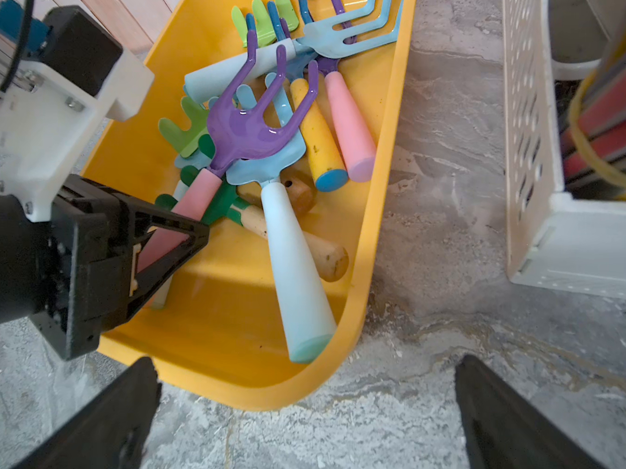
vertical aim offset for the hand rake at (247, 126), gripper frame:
up: 2.6 centimeters
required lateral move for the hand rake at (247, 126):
left
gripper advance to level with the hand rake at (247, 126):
17.6 centimeters
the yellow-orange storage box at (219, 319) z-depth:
23.1 centimeters
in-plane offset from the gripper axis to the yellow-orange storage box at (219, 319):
left: 6.8 centimeters, down: 9.0 centimeters
